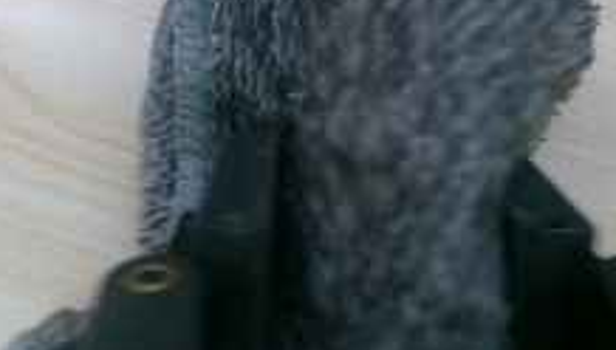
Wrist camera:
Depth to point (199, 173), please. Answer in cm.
9.8 centimetres
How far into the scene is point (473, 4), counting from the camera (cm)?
6.8 centimetres
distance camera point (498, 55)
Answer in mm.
69 millimetres
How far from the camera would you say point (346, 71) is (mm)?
74 millimetres
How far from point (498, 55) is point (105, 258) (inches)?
3.3 inches
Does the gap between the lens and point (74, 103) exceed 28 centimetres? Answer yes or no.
no
